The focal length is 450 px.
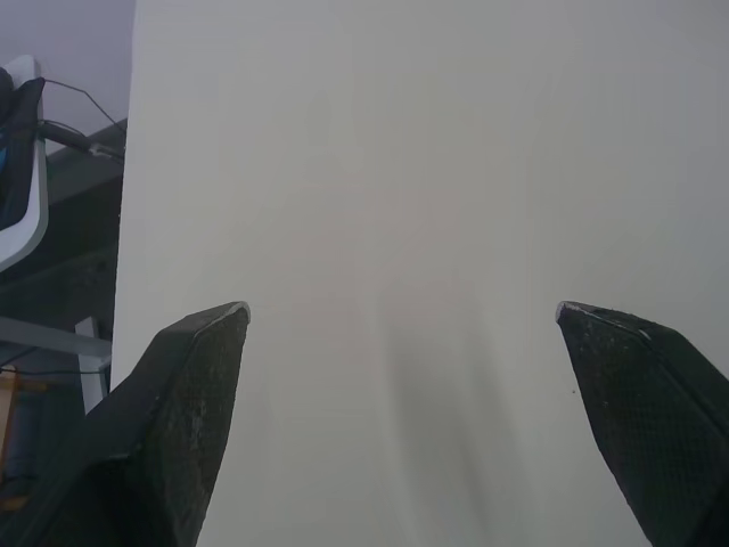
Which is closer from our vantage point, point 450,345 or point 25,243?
point 450,345

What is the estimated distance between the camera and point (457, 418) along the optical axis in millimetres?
155

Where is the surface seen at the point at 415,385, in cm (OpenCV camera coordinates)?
(1.6, 4.0, 16.4)

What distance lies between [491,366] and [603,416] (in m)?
0.07

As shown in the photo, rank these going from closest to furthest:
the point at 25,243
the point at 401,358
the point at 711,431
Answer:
the point at 711,431
the point at 401,358
the point at 25,243

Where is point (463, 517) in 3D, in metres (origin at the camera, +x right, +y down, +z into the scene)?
(0.029, 0.078, 0.144)

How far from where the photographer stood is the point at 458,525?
14.3 cm

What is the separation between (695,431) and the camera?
6.1cm

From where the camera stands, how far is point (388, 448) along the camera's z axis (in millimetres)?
159

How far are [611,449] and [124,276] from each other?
0.765ft

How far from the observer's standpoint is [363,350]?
17.4 cm

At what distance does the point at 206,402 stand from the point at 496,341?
0.11 metres

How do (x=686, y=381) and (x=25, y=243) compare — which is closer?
(x=686, y=381)

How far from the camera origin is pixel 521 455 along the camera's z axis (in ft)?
0.47

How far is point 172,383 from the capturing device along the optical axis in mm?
63

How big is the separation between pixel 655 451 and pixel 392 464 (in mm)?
104

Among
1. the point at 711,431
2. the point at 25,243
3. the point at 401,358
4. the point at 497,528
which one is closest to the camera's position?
the point at 711,431

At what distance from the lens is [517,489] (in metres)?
0.14

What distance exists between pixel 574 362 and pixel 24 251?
68.3 centimetres

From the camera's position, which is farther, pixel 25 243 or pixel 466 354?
pixel 25 243

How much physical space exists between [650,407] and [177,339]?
0.07 m

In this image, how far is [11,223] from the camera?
22.56 inches

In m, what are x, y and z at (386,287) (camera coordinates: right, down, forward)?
(0.006, 0.005, 0.180)
